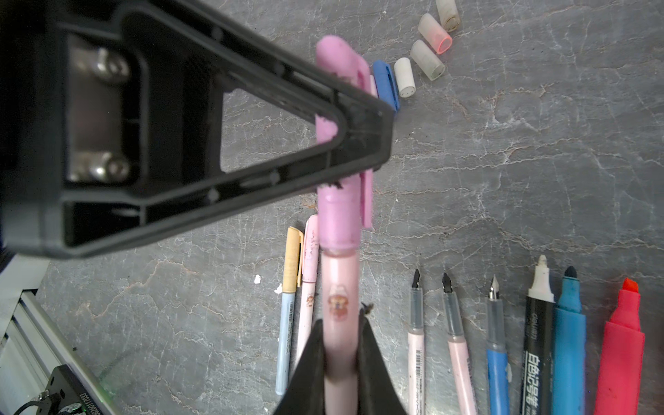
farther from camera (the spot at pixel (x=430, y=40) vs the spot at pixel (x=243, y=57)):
The spot at pixel (x=430, y=40).
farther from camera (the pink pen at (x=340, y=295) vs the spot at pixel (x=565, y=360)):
The spot at pixel (x=565, y=360).
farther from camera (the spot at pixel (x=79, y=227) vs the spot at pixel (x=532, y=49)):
The spot at pixel (x=532, y=49).
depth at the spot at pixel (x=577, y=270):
15 cm.
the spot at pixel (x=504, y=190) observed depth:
18 cm.
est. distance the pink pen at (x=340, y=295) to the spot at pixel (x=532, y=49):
25 cm.
